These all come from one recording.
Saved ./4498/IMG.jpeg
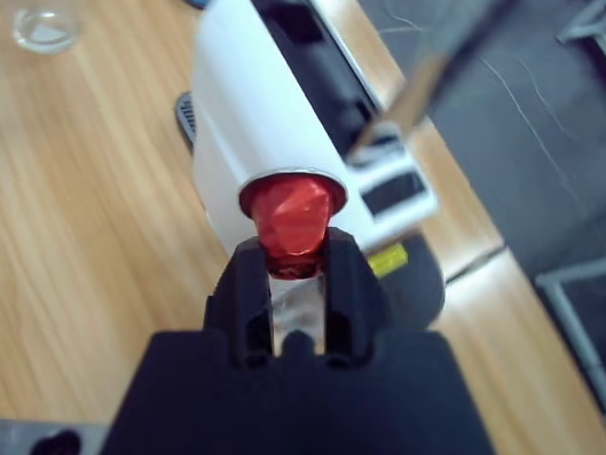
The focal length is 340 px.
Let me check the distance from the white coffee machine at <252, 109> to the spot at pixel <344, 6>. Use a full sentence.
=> The distance from the white coffee machine at <252, 109> to the spot at pixel <344, 6> is 0.50 m.
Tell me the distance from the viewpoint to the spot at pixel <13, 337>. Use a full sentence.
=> In camera coordinates, the spot at pixel <13, 337> has a depth of 0.29 m.
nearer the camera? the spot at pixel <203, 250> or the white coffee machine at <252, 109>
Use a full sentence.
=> When the spot at pixel <203, 250> and the white coffee machine at <252, 109> are compared by distance to the camera, the closer is the white coffee machine at <252, 109>.
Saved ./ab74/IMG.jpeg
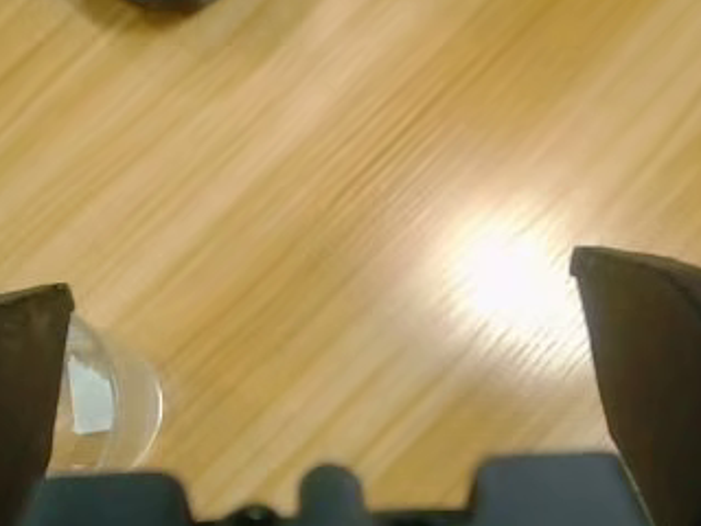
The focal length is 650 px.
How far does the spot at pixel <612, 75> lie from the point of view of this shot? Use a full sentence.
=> The depth at the spot at pixel <612, 75> is 0.32 m.
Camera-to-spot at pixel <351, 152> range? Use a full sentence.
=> The depth at the spot at pixel <351, 152> is 0.30 m.
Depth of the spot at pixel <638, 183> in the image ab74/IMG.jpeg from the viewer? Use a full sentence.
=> The camera is separated from the spot at pixel <638, 183> in the image ab74/IMG.jpeg by 0.31 m.
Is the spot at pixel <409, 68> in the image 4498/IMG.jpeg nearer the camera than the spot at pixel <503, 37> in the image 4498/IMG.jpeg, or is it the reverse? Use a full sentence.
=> Weighing the spot at pixel <409, 68> in the image 4498/IMG.jpeg against the spot at pixel <503, 37> in the image 4498/IMG.jpeg for camera distance, the nearer is the spot at pixel <409, 68> in the image 4498/IMG.jpeg.
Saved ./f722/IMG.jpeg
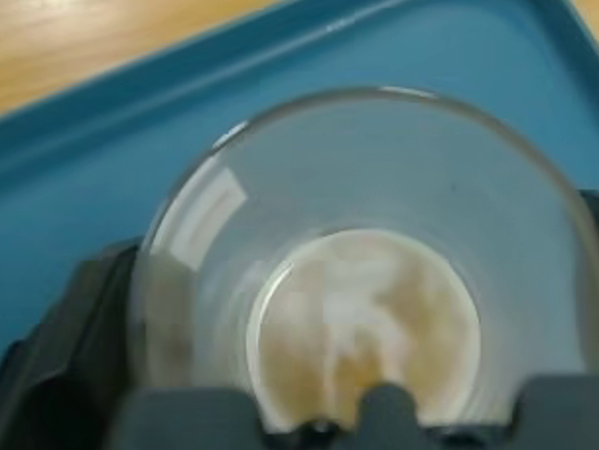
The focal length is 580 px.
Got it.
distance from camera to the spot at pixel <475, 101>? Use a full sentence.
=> Measured from the camera, the spot at pixel <475, 101> is 0.19 m away.
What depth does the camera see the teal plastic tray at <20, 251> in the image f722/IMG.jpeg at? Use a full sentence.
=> The teal plastic tray at <20, 251> in the image f722/IMG.jpeg is at a depth of 0.18 m.
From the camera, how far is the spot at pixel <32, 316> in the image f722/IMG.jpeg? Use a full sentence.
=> The depth of the spot at pixel <32, 316> in the image f722/IMG.jpeg is 0.18 m.
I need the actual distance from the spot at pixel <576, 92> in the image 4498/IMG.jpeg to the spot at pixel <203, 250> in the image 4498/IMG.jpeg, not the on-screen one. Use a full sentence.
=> The spot at pixel <576, 92> in the image 4498/IMG.jpeg and the spot at pixel <203, 250> in the image 4498/IMG.jpeg sit about 3.12 m from each other.
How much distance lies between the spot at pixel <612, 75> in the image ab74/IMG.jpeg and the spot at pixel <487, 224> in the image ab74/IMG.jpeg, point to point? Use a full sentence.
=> Going straight from the spot at pixel <612, 75> in the image ab74/IMG.jpeg to the spot at pixel <487, 224> in the image ab74/IMG.jpeg covers 0.09 m.
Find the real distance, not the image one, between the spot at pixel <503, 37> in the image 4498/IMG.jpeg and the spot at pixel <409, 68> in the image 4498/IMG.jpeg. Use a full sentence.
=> The 3D distance between the spot at pixel <503, 37> in the image 4498/IMG.jpeg and the spot at pixel <409, 68> in the image 4498/IMG.jpeg comes to 1.01 m.
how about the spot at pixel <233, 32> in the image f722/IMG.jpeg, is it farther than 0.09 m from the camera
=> yes
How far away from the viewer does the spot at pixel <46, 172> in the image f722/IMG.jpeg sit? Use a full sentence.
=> The distance from the camera to the spot at pixel <46, 172> in the image f722/IMG.jpeg comes out to 0.19 m.
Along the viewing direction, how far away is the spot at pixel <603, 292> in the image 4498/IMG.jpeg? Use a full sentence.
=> In camera coordinates, the spot at pixel <603, 292> in the image 4498/IMG.jpeg has a depth of 1.84 m.
